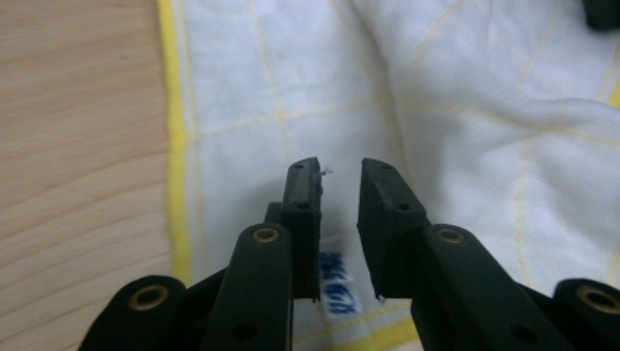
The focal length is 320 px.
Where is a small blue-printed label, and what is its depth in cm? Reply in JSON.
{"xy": [342, 303], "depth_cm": 11.0}
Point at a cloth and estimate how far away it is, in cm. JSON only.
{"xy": [363, 63], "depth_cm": 15.9}
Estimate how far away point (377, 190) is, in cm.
8.3
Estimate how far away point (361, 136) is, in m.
0.140
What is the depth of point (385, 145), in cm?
13.9
